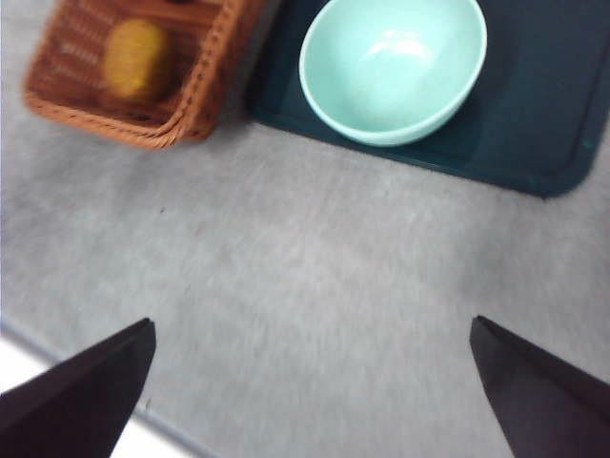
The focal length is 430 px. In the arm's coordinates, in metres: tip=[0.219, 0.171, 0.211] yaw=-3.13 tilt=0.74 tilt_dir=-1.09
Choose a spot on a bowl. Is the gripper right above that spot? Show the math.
Bowl: pixel (393, 67)
Spot straight below the gripper: (416, 344)
Gap right in the picture ≈ -0.005 m
Gap up in the picture ≈ 0.204 m
Picture right, in the arm's axes = (cos(yaw), sin(yaw)) = (cos(-3.13), sin(-3.13)) = (-1.000, -0.012)
Picture up, in the arm's axes = (-sin(yaw), cos(yaw)) = (0.012, -1.000)
Move = gap right × picture right + gap up × picture up = -0.005 × (-1.000, -0.012) + 0.204 × (0.012, -1.000) = (0.007, -0.204) m
New position = tip + move = (0.219, 0.171) + (0.007, -0.204) = (0.226, -0.033) m
Length of the move = √(0.007² + (-0.204)²) = 0.204 m
Lined up (within 0.02 m)? 0.204 ≥ 0.02, so no
